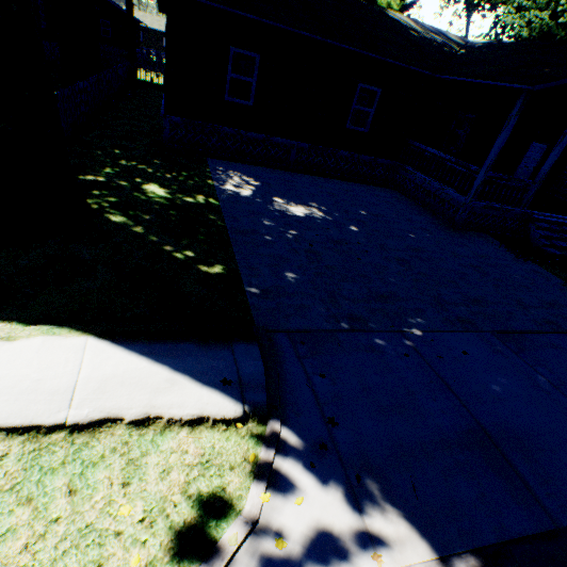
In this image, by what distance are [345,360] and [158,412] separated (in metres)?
2.65

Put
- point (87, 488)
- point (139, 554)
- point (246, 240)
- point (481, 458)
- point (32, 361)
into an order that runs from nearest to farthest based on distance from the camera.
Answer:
point (139, 554) < point (87, 488) < point (32, 361) < point (481, 458) < point (246, 240)

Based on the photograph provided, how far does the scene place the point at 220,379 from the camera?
4.02 meters

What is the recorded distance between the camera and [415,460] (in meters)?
3.70

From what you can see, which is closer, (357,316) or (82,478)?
(82,478)

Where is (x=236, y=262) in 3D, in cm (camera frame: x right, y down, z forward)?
(-94, -40, 677)

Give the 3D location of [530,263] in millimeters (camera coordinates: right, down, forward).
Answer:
(7951, -618, 11026)

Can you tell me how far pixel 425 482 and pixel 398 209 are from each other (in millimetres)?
11111

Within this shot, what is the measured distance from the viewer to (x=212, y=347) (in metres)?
4.46

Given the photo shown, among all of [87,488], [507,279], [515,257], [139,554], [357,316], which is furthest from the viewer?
[515,257]

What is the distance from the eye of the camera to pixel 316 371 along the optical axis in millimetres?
4567

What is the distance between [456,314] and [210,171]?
889 centimetres

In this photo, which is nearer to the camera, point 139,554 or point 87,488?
point 139,554

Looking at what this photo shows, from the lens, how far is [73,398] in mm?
3403

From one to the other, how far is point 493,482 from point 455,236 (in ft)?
31.6

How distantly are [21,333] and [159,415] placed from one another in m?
2.01

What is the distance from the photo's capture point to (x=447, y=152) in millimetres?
16337

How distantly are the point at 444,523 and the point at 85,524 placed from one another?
10.5ft

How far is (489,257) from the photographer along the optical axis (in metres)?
10.7

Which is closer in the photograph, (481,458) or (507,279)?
(481,458)

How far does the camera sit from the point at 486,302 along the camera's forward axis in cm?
781

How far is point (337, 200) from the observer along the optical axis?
40.0ft

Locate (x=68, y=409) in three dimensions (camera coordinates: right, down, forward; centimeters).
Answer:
(-211, 124, 328)
